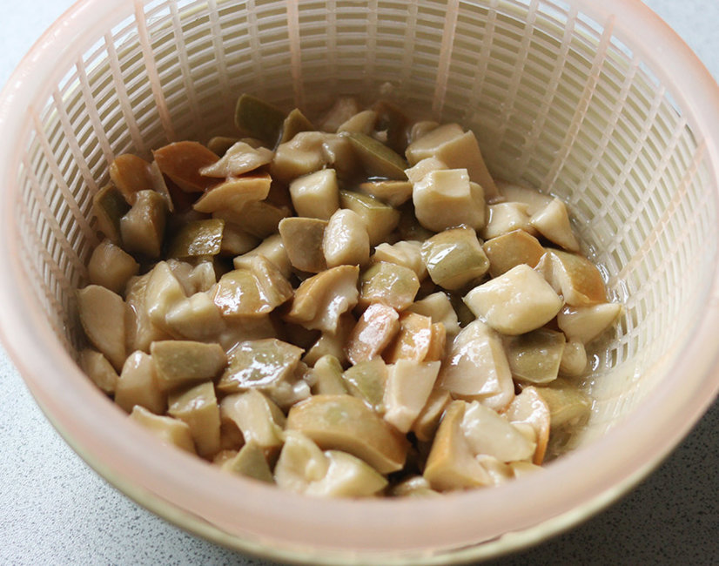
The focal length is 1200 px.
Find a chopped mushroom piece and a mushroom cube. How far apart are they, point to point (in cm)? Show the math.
Chopped mushroom piece: pixel (350, 430), depth ≈ 33.4 cm
Mushroom cube: pixel (514, 301), depth ≈ 36.9 cm
Gap across the image ≈ 6.1 cm
Depth gap = 36.9 − 33.4 = 3.5 cm
Total distance = √(gap across the image² + depth gap²) = √(6.1² + 3.5²) = 7.0 cm
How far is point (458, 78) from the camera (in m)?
0.411
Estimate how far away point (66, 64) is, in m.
0.355
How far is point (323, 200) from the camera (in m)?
0.387
